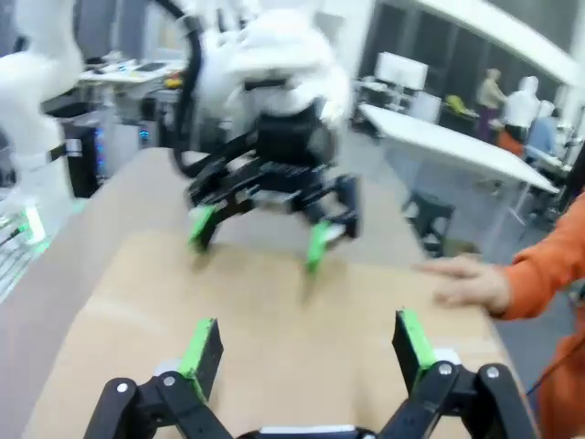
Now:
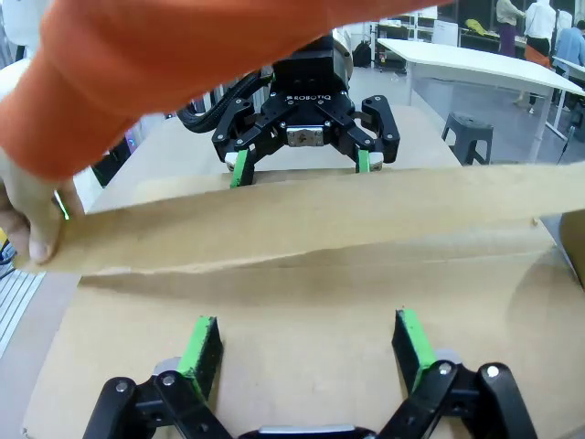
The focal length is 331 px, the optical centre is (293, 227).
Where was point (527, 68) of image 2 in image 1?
[499, 156]
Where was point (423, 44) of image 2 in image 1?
[402, 117]
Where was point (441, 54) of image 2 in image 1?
[418, 131]
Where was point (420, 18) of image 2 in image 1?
[404, 87]
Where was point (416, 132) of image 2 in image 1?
[383, 214]
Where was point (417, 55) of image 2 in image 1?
[394, 128]
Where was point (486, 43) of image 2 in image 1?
[464, 120]
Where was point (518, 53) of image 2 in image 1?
[493, 136]
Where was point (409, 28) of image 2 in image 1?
[391, 94]
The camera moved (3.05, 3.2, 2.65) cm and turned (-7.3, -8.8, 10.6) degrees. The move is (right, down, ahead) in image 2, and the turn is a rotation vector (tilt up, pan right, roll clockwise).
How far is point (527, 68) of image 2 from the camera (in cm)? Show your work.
Same point in image 1: (499, 156)
Lens distortion: too large to triangulate
Depth ≈ 130.9 cm
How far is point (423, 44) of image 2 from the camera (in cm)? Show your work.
Same point in image 1: (402, 117)
Lens distortion: too large to triangulate
Depth ≈ 154.3 cm
